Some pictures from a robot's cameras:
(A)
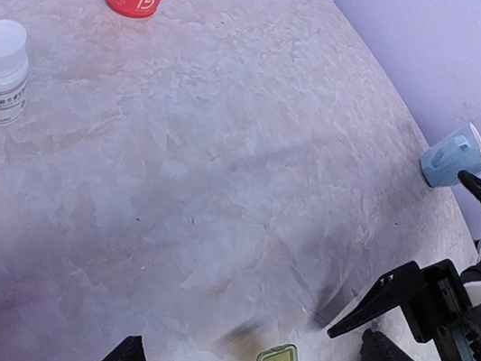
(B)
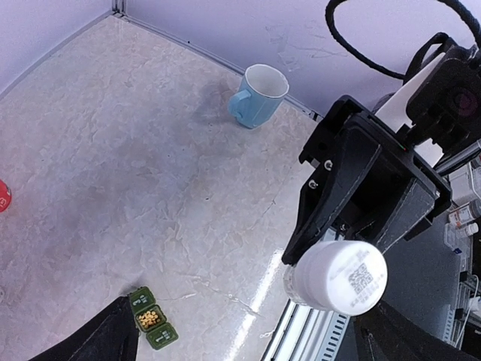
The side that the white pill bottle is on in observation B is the right.
